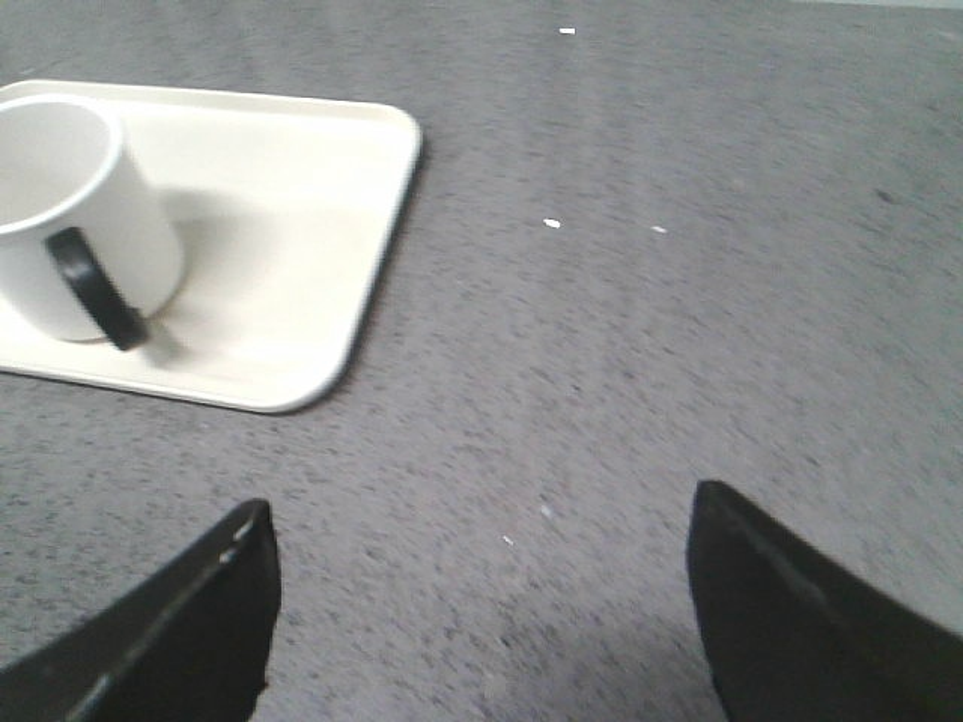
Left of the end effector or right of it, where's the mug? Left, I think.
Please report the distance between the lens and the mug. The mug sits about 320 mm away.
